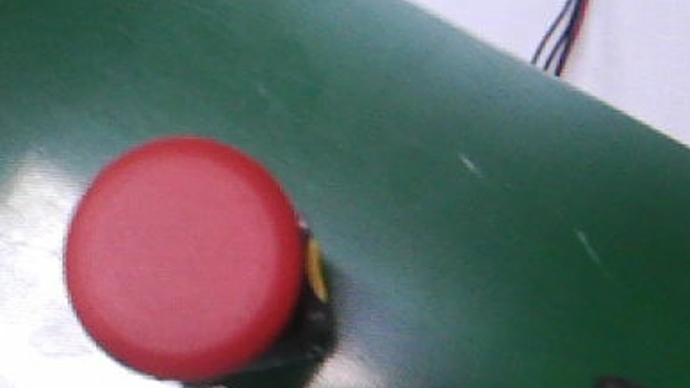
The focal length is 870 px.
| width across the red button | 3.3 cm. |
